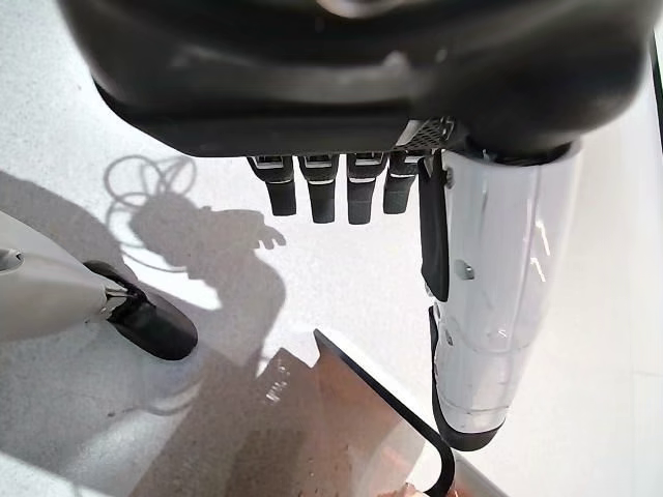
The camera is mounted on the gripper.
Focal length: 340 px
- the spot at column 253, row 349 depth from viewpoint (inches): 17.6
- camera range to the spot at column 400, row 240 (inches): 22.8
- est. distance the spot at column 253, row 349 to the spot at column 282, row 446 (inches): 5.4
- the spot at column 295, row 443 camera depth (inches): 17.9
